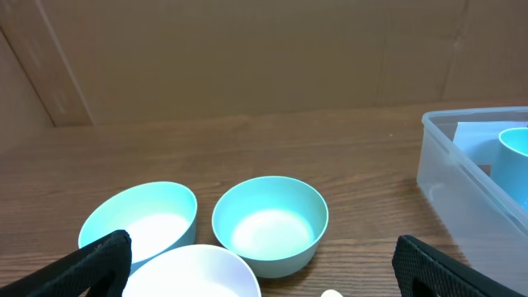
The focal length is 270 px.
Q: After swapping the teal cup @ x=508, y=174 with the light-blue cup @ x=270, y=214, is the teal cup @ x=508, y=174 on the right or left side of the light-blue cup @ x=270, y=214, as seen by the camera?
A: Left
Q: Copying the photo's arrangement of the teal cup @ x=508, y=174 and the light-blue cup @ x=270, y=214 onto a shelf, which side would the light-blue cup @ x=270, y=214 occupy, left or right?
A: Left
